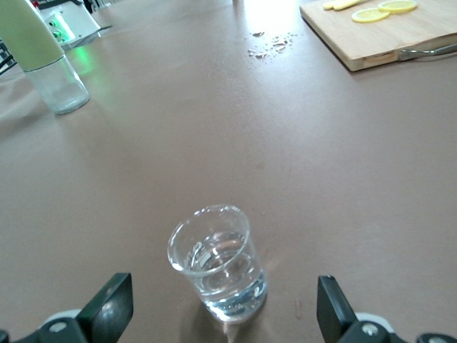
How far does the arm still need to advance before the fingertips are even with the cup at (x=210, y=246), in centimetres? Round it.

5 cm

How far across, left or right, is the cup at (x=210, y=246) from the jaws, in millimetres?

Left 14 mm

